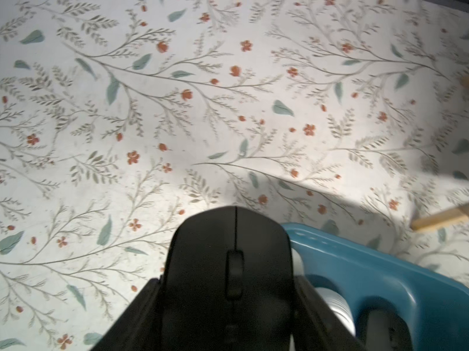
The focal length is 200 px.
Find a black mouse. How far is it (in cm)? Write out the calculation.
Location: (227, 280)
Endpoints: (162, 278), (292, 278)
Size in pixels = 292 - 162 = 130 px
Actual size ≈ 5.3 cm
Distance = focal length * actual size / size in pixels = 200 * 5.3 / 130 = 8.2 cm
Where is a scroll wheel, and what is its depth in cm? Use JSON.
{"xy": [234, 261], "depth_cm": 7.9}
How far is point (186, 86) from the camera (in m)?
0.27
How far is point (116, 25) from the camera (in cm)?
27.6
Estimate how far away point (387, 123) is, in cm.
27.4
